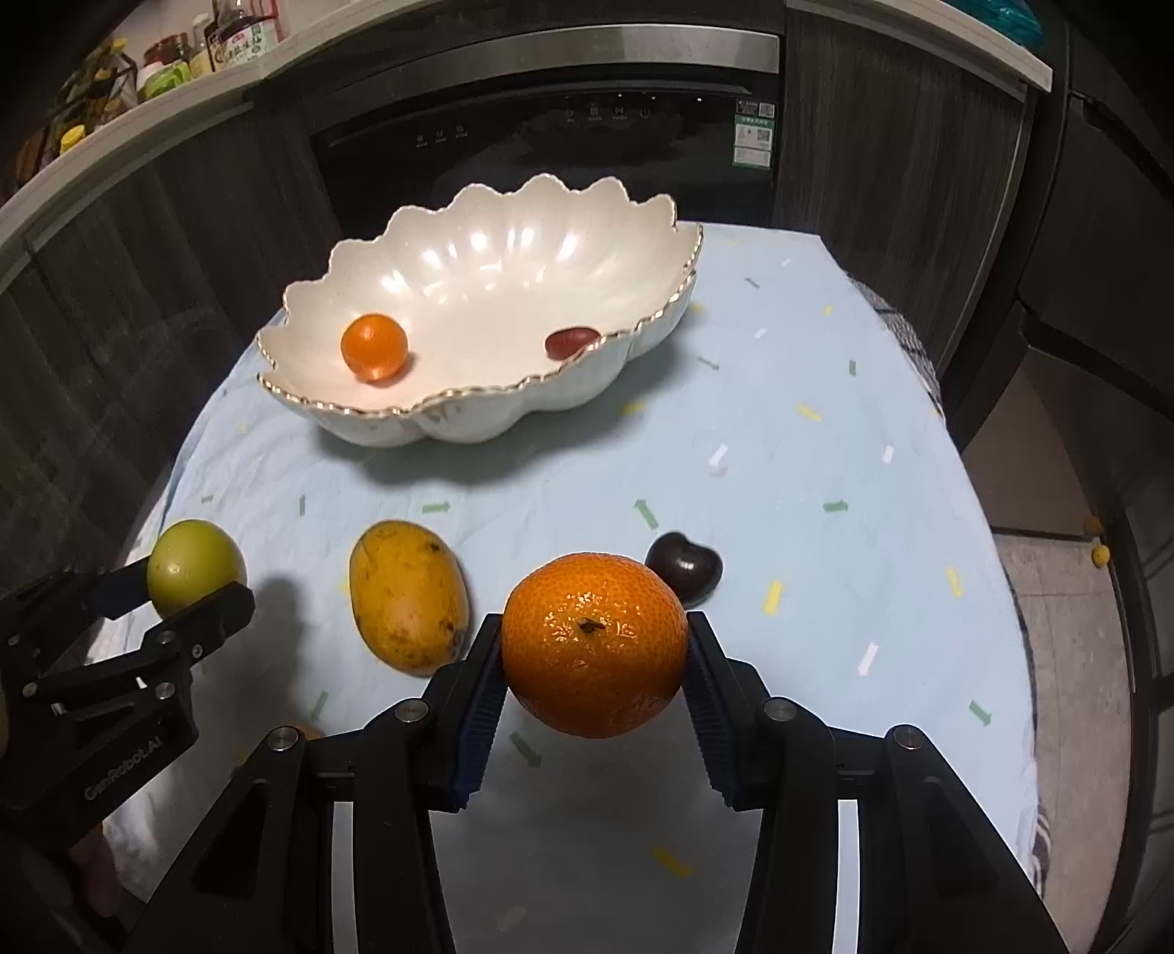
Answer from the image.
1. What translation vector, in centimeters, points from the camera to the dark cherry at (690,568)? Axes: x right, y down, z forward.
[3.6, 2.3, 16.2]
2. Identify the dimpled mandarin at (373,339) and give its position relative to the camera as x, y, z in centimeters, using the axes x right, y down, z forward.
[-13.0, -9.7, 23.5]
